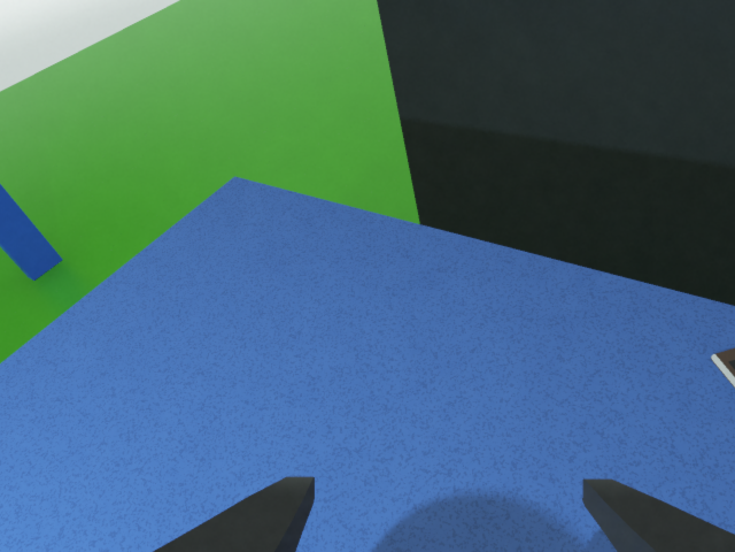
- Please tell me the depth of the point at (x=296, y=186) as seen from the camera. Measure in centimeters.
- 217.4 cm
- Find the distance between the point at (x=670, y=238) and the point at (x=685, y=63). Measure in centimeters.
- 21.7 cm
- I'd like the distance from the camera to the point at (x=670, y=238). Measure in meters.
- 0.639 m
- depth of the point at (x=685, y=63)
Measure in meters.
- 0.504 m
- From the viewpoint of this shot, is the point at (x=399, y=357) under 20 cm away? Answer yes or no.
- no
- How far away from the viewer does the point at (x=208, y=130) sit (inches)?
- 107.4 in
